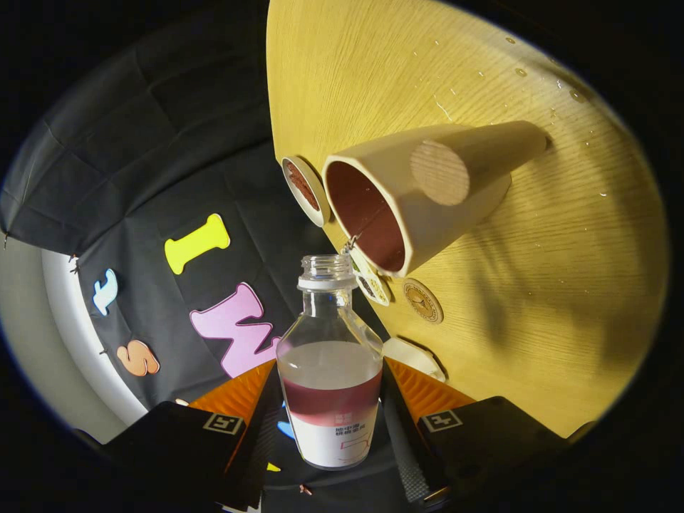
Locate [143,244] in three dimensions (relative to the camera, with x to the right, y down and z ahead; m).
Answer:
(-0.855, -0.071, 0.740)

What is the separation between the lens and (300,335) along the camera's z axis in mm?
115

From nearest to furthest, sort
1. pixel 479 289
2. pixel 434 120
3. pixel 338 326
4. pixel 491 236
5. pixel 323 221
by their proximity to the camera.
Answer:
pixel 338 326, pixel 434 120, pixel 491 236, pixel 479 289, pixel 323 221

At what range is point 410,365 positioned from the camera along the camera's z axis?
16.31 inches

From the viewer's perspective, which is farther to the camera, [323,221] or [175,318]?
[175,318]

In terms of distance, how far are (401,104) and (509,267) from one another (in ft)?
0.694

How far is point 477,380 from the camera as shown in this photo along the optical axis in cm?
32.4

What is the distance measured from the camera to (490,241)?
19.4 centimetres

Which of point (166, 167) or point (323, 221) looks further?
point (166, 167)

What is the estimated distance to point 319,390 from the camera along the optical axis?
0.321ft

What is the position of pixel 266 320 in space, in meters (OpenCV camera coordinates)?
(-0.253, 0.245, 0.731)

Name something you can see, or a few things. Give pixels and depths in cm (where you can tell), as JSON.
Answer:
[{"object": "clear bottle", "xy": [331, 370]}, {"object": "cream cup", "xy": [442, 214]}, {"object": "round brown coaster", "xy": [422, 300], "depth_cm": 37.3}, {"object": "wooden table", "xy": [548, 285]}]

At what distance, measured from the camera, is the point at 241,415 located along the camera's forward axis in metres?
0.070

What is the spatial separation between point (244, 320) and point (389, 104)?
2.578 feet

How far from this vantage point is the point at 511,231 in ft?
0.542

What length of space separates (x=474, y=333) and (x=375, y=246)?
0.254 m

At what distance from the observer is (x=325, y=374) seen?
10.0 cm

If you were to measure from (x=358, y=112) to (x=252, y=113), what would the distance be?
752 millimetres
